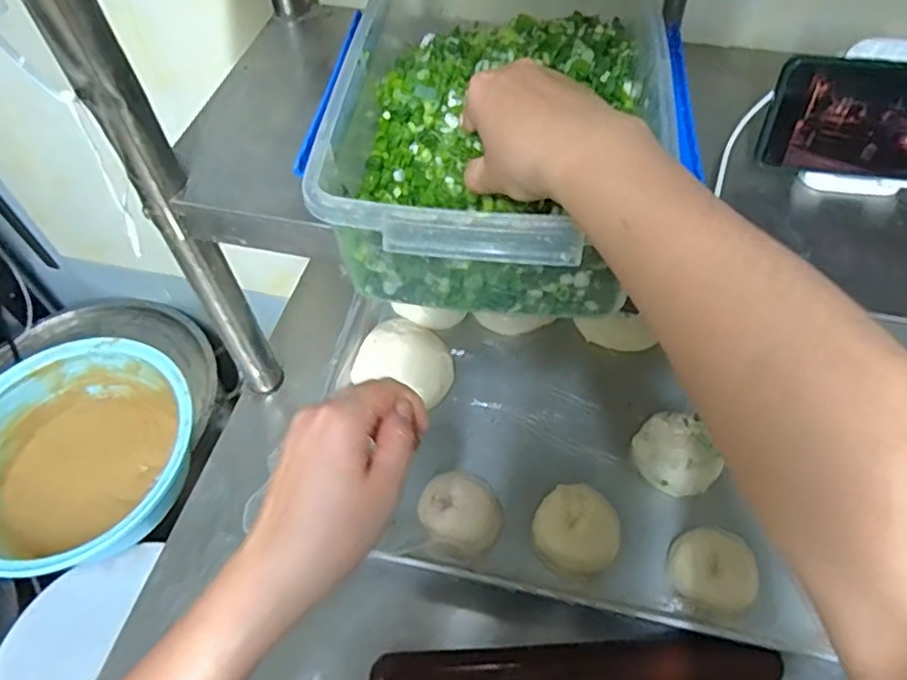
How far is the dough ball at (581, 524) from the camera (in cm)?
59.3
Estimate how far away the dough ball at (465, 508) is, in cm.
60.6
